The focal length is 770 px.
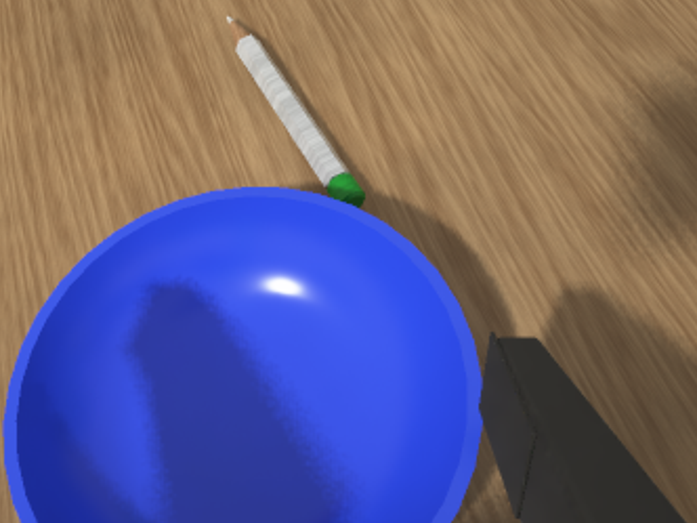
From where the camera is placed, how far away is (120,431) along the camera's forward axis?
0.18m

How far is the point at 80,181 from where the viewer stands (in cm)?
23.2

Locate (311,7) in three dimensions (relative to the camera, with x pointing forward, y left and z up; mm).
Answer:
(265, 13, 88)

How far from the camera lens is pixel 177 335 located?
199 mm

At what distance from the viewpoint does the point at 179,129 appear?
241mm

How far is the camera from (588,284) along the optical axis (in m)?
0.21

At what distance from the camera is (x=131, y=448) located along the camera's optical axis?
0.18 meters

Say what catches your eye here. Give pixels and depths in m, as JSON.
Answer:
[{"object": "bowl", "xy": [242, 421], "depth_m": 0.187}, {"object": "pencil", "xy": [297, 118], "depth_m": 0.229}]

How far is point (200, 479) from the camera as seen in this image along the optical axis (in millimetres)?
181

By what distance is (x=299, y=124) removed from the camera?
0.23 m
